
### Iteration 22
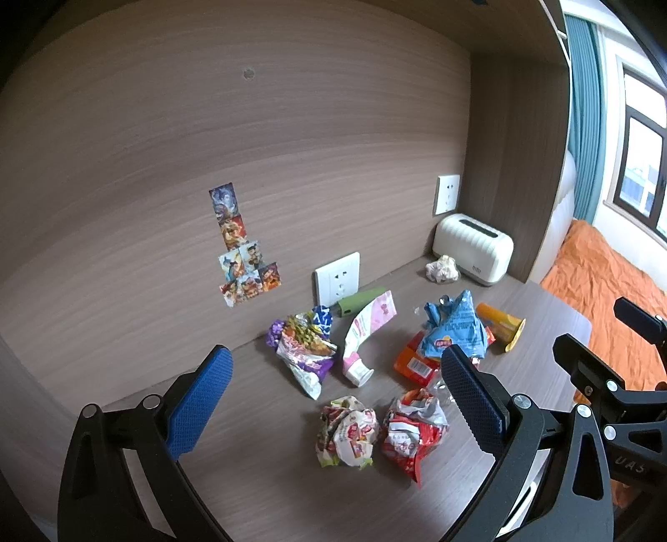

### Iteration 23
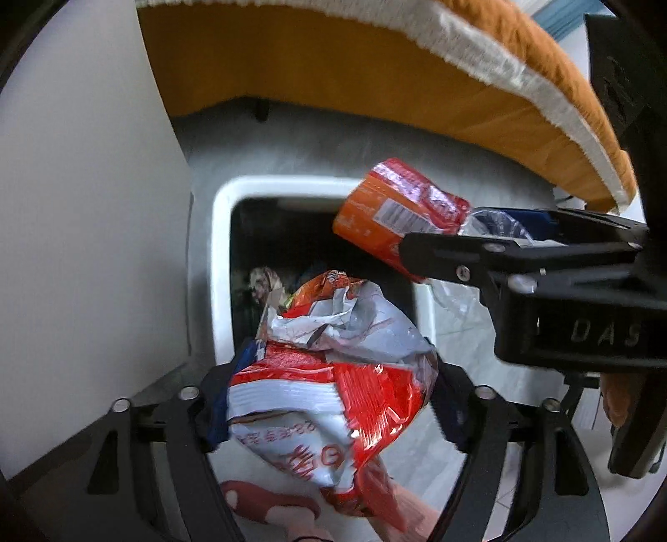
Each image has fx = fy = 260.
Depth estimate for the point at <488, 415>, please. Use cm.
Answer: 5.8 cm or so.
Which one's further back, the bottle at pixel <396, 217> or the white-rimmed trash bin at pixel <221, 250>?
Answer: I think the white-rimmed trash bin.
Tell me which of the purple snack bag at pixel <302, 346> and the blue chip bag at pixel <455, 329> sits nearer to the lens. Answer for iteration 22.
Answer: The blue chip bag.
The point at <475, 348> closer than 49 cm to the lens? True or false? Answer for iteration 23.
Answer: False.
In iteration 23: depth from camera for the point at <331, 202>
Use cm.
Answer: It's about 25.0 cm away.
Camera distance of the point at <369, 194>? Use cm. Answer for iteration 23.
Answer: Looks like 11.6 cm.
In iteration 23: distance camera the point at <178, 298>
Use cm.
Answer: The camera is 36.1 cm from the point at <178, 298>.
